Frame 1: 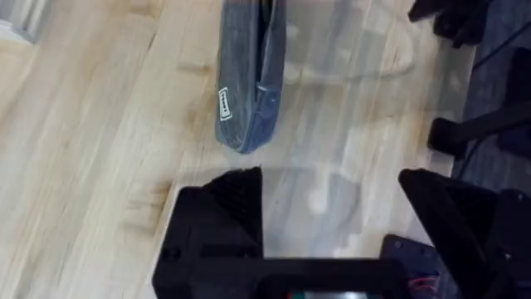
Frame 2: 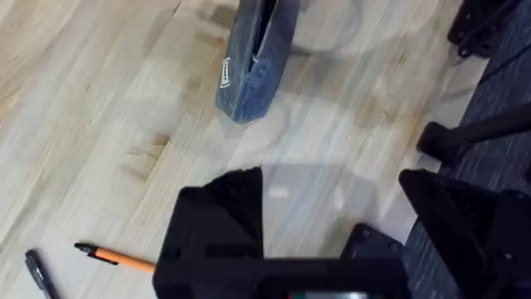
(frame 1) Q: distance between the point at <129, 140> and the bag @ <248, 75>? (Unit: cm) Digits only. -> 18.8
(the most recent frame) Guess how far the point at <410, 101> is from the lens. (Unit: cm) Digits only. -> 43.5
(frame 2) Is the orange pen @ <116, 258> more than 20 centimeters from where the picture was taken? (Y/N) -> Y
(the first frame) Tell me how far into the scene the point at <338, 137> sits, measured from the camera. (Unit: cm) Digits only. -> 41.3
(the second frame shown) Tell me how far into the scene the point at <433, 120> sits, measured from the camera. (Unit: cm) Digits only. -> 43.2
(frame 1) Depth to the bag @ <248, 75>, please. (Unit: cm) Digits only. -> 32.0
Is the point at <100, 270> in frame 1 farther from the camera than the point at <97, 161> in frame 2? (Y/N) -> N
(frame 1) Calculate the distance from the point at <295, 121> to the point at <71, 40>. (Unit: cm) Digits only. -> 32.2
